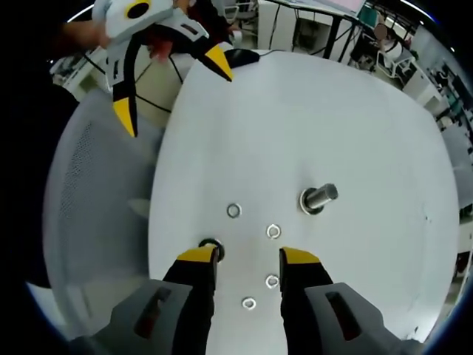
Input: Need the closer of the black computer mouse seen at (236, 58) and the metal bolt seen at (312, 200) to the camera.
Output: The metal bolt
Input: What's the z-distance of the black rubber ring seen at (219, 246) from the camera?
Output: Approximately 186 millimetres
